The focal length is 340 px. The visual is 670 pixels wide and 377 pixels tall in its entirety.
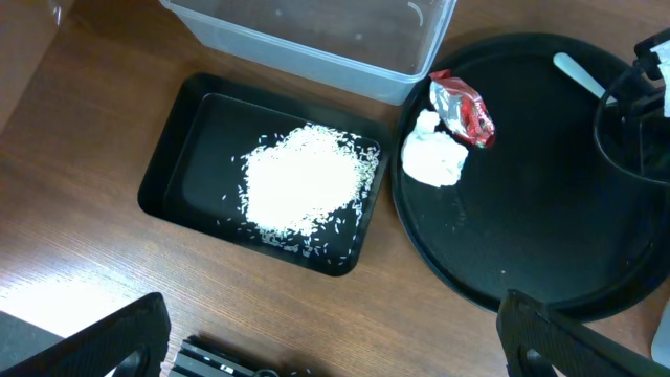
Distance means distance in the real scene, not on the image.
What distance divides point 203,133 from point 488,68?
38.6 centimetres

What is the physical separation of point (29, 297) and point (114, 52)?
1.102 ft

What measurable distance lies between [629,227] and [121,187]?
63.9 cm

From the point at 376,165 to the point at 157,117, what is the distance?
0.976 feet

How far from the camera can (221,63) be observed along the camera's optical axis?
463mm

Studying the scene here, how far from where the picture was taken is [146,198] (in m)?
0.41

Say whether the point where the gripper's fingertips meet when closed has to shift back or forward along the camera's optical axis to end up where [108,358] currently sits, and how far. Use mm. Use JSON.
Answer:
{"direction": "back", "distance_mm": 25}

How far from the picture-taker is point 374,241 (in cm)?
41.8

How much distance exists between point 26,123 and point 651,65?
734mm

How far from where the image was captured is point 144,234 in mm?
425

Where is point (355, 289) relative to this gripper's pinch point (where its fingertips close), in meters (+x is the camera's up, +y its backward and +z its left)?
(-0.087, -0.313, -0.025)

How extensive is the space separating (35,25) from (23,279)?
1.080ft

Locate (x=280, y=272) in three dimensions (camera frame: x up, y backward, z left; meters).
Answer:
(-0.102, -0.412, 0.067)

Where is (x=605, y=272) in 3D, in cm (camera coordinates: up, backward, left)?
(-10.1, -40.4, -32.4)

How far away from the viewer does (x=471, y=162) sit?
43.0 cm

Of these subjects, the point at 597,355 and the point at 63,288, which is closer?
the point at 597,355

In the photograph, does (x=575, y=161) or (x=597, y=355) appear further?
(x=575, y=161)

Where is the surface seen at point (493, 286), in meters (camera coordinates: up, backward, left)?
(-0.117, -0.405, -0.189)

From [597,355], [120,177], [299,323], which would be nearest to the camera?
[597,355]

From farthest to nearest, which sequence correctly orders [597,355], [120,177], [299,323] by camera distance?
[120,177], [299,323], [597,355]

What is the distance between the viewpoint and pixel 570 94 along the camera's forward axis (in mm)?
442

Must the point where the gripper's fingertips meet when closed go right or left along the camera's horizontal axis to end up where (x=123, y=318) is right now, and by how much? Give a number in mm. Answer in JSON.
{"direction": "left", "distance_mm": 47}

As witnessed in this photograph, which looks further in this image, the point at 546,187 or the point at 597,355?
the point at 546,187

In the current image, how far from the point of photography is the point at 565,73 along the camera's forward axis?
44.6 cm

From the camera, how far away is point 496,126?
1.434 ft

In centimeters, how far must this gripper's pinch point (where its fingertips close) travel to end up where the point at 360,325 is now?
33.3

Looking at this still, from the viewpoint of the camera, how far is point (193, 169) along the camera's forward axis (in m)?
0.44
